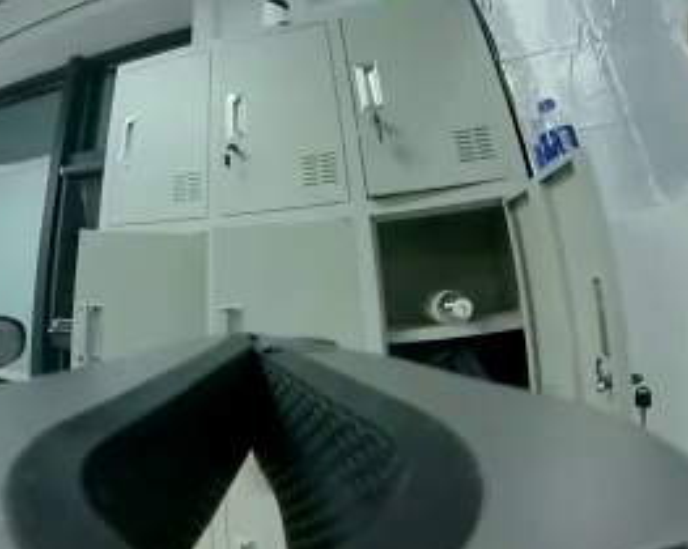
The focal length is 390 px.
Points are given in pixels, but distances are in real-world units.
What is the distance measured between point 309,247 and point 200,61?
1.717ft

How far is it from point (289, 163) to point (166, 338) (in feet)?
1.344

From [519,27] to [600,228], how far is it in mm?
493

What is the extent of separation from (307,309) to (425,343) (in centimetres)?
24.3

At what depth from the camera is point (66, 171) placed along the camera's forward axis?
1.649m

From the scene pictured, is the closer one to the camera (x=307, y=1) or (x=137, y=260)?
(x=137, y=260)

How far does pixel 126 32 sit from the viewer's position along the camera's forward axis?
1556 mm

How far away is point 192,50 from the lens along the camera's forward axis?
787 millimetres

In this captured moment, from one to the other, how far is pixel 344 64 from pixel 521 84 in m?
0.356

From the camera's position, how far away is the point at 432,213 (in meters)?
0.726

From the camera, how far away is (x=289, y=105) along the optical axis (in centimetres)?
75.1

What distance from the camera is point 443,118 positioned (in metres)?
0.700

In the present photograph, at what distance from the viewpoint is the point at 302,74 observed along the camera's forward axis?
749 mm

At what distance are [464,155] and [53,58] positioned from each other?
7.620 ft

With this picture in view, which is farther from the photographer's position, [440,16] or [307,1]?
[307,1]

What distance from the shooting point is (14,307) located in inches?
66.87

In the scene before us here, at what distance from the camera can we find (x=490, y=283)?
42.82 inches

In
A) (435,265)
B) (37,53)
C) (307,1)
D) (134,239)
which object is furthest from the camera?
(37,53)

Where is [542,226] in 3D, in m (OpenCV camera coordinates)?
(0.291, -0.057, 0.574)

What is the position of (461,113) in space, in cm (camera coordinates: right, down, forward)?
(22.9, -28.4, 69.7)

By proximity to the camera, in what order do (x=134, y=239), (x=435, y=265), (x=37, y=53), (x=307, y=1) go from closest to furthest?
1. (x=134, y=239)
2. (x=307, y=1)
3. (x=435, y=265)
4. (x=37, y=53)

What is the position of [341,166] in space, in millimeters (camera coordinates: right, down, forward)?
(-1, -201, 732)

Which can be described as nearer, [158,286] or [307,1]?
[158,286]
